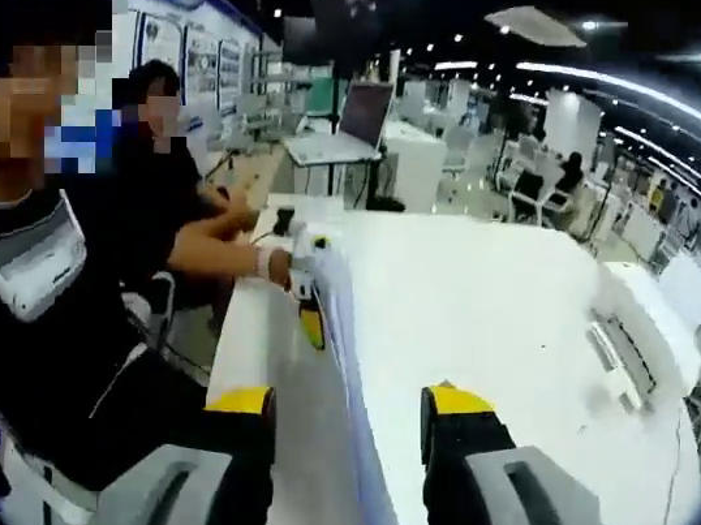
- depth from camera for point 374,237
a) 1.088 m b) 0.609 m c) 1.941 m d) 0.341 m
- b
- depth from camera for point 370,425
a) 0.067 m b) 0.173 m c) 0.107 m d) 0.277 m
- d
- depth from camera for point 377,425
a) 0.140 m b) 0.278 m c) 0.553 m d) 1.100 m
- b
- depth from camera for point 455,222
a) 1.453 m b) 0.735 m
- b
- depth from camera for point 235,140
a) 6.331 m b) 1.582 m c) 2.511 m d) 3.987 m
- c
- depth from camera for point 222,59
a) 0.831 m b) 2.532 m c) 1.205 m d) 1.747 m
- b
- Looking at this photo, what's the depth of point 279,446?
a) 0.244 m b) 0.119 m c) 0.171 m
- a
